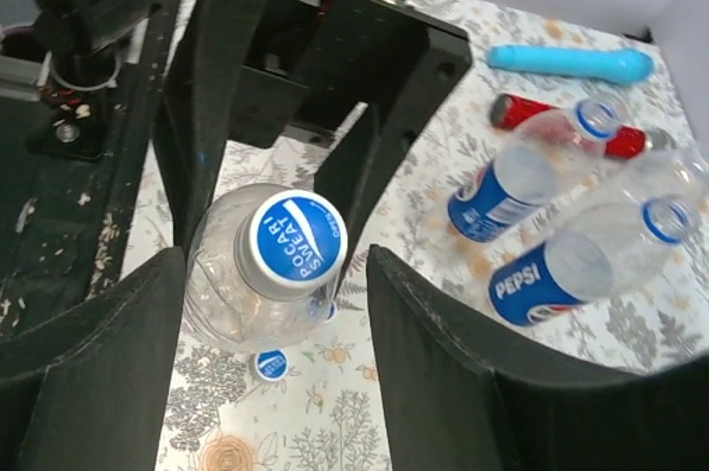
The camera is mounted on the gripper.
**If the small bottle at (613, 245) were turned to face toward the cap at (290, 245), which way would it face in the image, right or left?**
Left

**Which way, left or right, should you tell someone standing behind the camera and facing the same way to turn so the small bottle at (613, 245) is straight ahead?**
Right

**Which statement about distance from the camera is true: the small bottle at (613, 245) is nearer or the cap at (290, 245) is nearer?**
The cap is nearer

